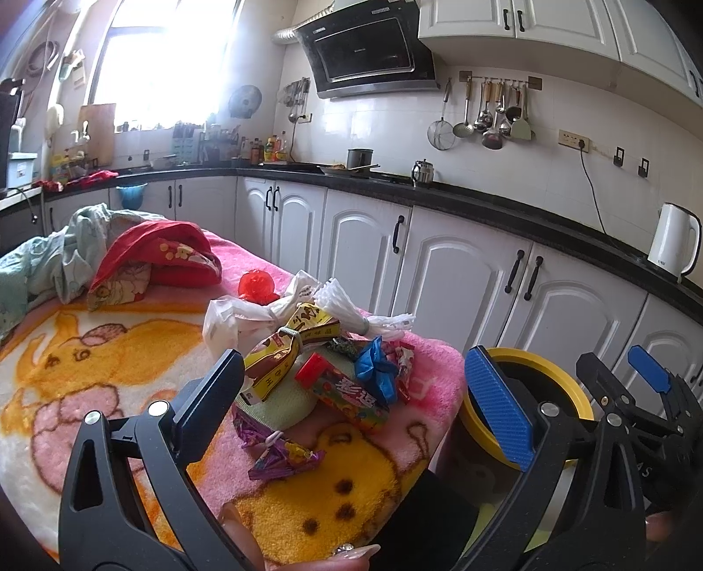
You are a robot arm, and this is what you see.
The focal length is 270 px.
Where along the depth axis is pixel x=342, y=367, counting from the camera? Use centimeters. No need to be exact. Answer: Around 26 cm.
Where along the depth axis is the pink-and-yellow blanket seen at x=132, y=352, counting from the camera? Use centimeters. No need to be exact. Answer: Around 25 cm.
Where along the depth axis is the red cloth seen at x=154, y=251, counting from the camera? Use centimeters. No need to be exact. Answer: Around 36 cm.
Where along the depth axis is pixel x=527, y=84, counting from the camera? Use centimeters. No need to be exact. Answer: Around 82 cm.
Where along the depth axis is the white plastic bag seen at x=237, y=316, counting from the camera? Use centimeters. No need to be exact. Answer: Around 24 cm.
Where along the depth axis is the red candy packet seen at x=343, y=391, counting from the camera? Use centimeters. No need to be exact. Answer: Around 22 cm.
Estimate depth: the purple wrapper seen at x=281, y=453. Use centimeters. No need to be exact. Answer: Around 17 cm.
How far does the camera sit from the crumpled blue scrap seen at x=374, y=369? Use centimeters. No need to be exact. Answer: Around 25 cm.
